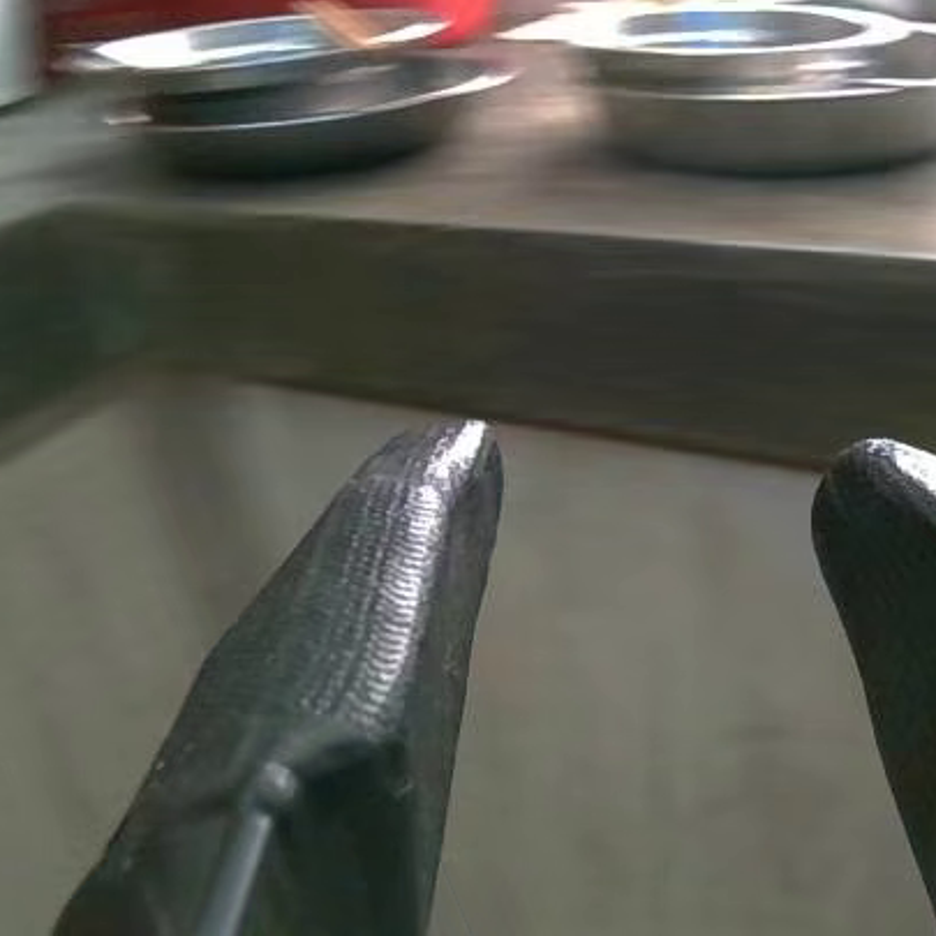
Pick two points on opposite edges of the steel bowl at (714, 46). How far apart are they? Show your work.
Physical size ≈ 12.5 cm
Opposite edges: (572, 46), (886, 46)
Size in the image = 886 - 572 = 314 px
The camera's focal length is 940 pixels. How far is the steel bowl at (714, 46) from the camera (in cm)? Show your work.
Depth = focal length · physical size / size in the image = 940 · 12.5 / 314 = 37.4 cm
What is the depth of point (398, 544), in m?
0.071
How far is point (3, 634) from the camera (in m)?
0.393
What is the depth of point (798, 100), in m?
0.326
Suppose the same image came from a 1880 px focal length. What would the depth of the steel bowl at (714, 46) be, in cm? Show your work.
Depth = focal length · physical size / size in the image = 1880 · 12.5 / 314 = 74.8 cm
